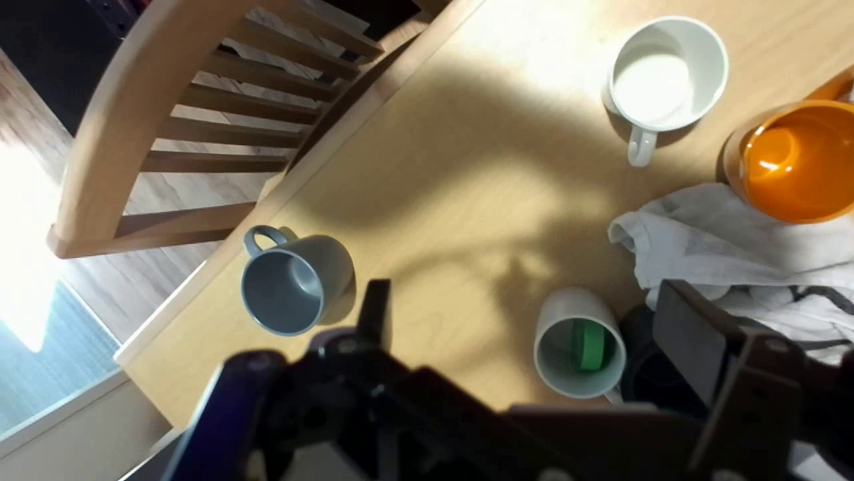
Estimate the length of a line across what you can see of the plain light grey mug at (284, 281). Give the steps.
True size ≈ 11.5 cm
Edge pixels: (241, 278), (352, 286)
Apparent size = √((352 − 241)² + (286 − 278)²) = 111 px
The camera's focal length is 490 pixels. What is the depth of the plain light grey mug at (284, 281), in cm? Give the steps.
Depth = focal length × true size ÷ apparent size = 490 × 11.5 ÷ 111 = 50.8 cm
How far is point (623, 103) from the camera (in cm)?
43.5
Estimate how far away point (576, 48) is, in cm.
44.3
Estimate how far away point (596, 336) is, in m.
0.421
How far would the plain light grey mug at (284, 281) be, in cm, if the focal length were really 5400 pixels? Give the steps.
Depth = focal length × true size ÷ apparent size = 5400 × 11.5 ÷ 111 = 559.5 cm
